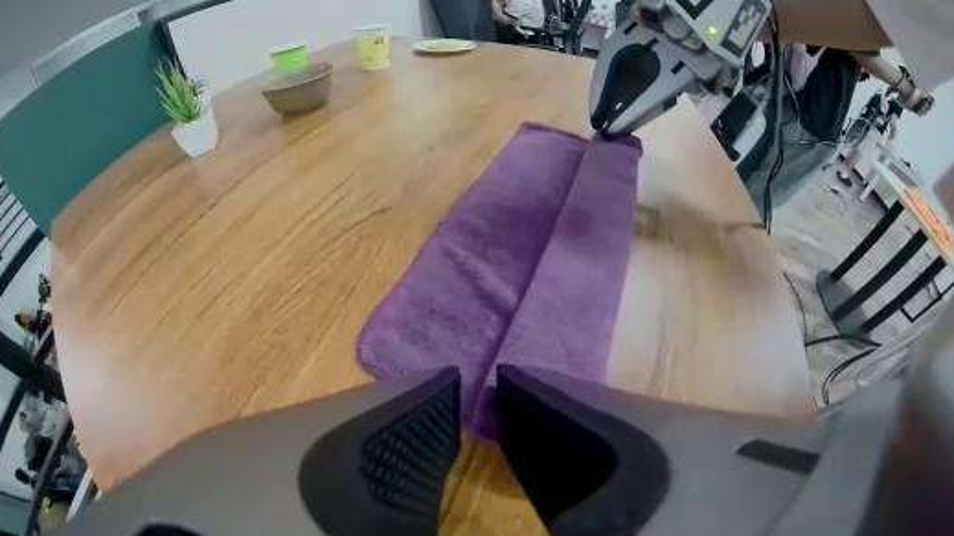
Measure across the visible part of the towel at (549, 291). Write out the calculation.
Actual size ≈ 13.4 cm
Edges: (447, 215), (611, 338)
Apparent size = √((611 − 447)² + (338 − 215)²) = 205 px
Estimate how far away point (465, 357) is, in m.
0.134
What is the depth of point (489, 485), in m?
0.095
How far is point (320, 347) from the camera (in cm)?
13.4
